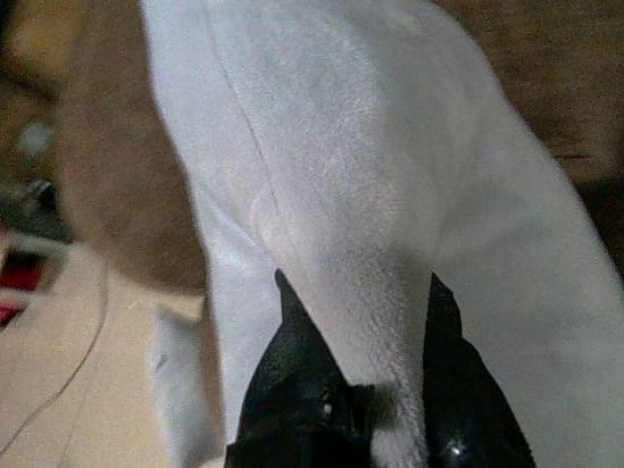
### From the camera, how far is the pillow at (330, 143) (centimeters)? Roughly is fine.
7 centimeters

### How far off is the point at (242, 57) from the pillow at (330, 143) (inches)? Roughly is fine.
1 inch

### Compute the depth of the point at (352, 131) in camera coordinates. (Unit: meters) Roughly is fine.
0.07 meters

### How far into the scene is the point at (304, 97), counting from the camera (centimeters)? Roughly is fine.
7 centimeters

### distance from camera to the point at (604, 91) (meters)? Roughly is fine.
0.35 meters

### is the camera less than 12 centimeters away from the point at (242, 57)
Yes

